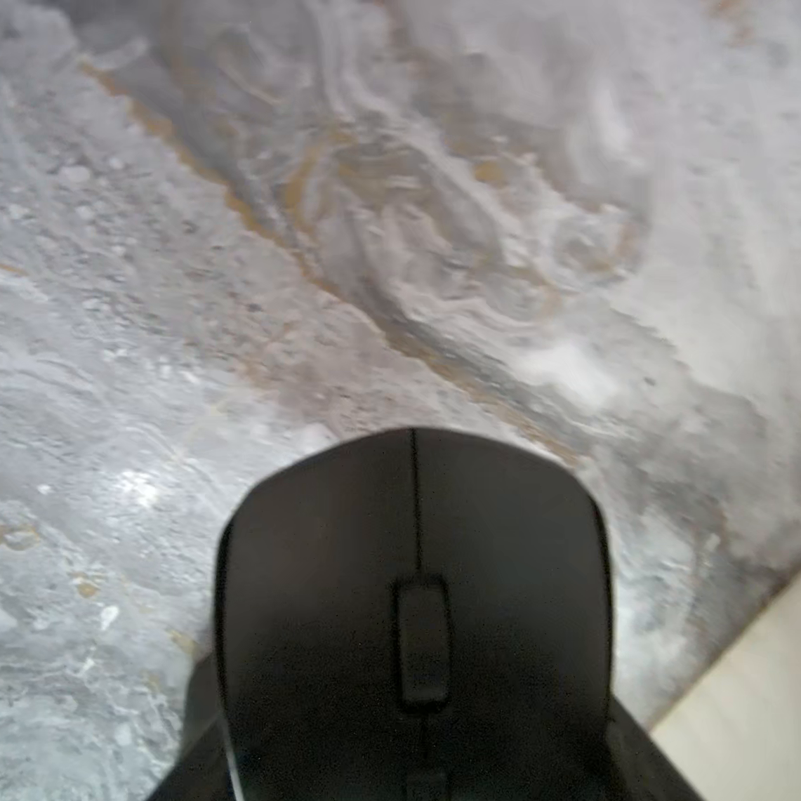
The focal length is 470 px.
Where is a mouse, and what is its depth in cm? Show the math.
Pixel: (413, 577)
Endpoints: (214, 634), (611, 634)
Size in the image = 611 − 214 = 397 px
Actual size ≈ 5.2 cm
Depth = focal length × actual size ÷ size in the image = 470 × 5.2 ÷ 397 = 6.2 cm
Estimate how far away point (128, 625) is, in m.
0.152
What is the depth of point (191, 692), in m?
0.162
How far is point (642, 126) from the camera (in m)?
0.126
